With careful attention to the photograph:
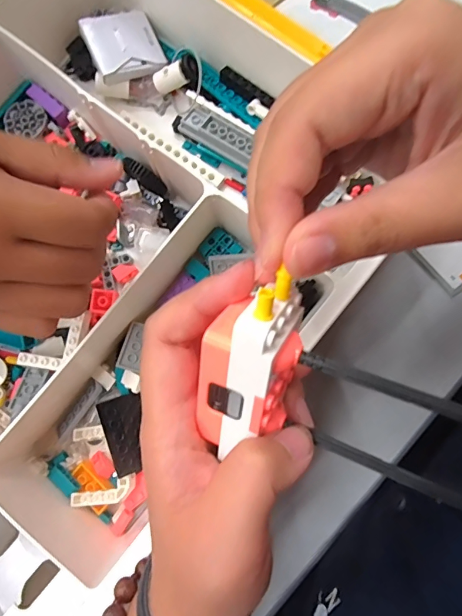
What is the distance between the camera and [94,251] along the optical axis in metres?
0.201

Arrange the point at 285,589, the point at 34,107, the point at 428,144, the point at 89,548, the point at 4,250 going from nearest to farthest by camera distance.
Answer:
the point at 428,144 → the point at 4,250 → the point at 89,548 → the point at 285,589 → the point at 34,107

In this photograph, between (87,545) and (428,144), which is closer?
(428,144)

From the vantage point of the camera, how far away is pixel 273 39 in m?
0.251

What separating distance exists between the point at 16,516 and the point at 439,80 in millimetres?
262

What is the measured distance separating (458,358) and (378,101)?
0.253 m

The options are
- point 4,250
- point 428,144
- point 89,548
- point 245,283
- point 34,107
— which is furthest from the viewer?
point 34,107

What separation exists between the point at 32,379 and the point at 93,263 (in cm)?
12.8

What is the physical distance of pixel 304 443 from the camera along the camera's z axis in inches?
5.33

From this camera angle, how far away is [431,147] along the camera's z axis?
0.377 feet

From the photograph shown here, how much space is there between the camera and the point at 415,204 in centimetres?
11.3

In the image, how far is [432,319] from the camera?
11.85 inches

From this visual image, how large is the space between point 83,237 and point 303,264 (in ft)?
0.387

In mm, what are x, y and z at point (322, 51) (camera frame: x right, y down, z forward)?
(59, -163, 262)

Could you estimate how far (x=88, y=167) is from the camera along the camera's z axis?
0.203 metres

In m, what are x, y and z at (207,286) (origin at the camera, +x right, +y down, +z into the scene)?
(-0.008, -0.007, 0.136)

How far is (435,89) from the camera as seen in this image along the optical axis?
0.104 metres

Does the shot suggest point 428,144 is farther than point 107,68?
No

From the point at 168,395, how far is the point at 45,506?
16.0 cm

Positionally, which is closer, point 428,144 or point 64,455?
point 428,144

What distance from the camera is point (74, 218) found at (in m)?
0.185

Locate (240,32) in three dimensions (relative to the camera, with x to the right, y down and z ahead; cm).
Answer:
(0.6, -17.6, 26.3)

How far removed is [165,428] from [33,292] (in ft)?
0.328
